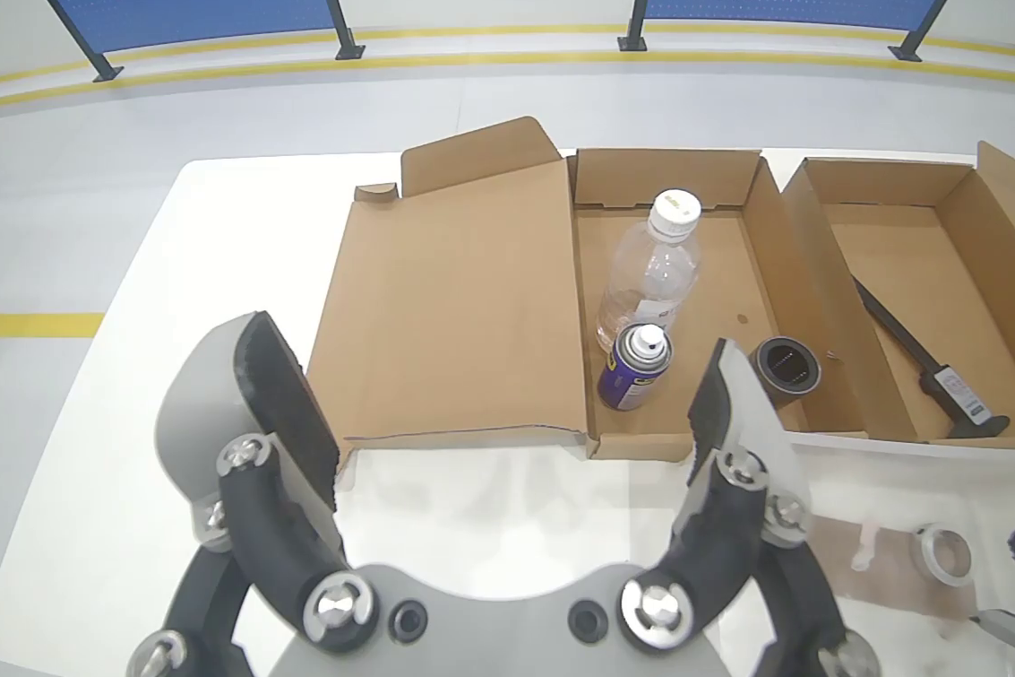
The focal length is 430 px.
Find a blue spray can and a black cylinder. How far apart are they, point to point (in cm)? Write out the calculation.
Blue spray can: at (636, 365), depth ~ 31.5 cm
Black cylinder: at (788, 365), depth ~ 35.0 cm
Offset in the image plane ~ 14.0 cm
Depth offset = 35.0 - 31.5 = 3.5 cm
Total distance = sqrt(offset in the image plane**2 + depth offset**2) = sqrt(14.0**2 + 3.5**2) = 14.4 cm
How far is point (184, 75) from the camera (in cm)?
221.7
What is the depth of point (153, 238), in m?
0.53
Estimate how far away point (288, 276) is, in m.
0.49
